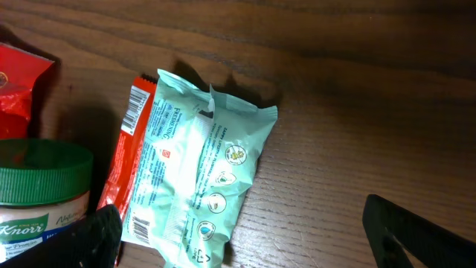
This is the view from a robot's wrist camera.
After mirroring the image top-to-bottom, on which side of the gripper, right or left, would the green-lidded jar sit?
left
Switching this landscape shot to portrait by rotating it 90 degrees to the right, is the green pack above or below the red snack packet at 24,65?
below
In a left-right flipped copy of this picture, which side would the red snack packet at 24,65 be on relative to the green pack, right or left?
right
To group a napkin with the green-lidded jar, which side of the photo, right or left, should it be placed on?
left
